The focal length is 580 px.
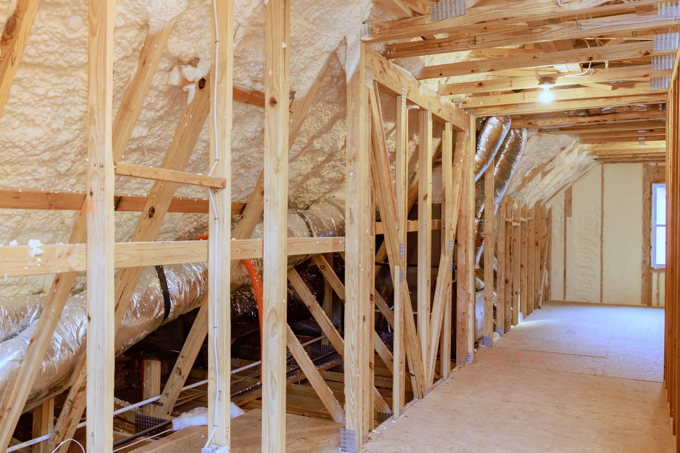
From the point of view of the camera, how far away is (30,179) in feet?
8.10

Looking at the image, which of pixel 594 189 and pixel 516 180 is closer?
pixel 516 180

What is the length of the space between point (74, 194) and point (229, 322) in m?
0.95

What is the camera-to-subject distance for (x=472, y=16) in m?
2.86

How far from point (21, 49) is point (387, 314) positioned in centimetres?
346

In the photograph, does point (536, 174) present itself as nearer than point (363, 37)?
No

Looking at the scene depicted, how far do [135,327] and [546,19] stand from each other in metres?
2.88

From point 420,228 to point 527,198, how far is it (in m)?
4.54

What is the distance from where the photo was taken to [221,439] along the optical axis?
6.77 ft

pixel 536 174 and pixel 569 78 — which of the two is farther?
pixel 536 174

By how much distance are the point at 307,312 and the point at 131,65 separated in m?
3.16

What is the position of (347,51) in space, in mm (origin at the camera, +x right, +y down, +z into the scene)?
(42, -961, 3179)

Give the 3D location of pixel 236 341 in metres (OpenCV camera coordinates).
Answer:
(-0.90, 1.00, 5.04)

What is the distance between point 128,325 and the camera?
306 cm

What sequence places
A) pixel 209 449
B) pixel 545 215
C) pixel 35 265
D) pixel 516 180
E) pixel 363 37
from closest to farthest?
pixel 35 265 < pixel 209 449 < pixel 363 37 < pixel 516 180 < pixel 545 215

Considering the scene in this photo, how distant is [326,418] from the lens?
394 centimetres

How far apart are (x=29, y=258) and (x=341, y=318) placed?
4276mm

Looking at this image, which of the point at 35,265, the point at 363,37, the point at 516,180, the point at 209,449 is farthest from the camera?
the point at 516,180

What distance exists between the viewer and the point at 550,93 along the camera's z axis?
477 centimetres

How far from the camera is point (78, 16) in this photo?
2.06 metres

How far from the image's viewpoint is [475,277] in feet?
18.0

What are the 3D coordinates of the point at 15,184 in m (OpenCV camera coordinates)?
(-1.36, -0.18, 2.44)

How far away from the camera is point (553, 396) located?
14.4ft
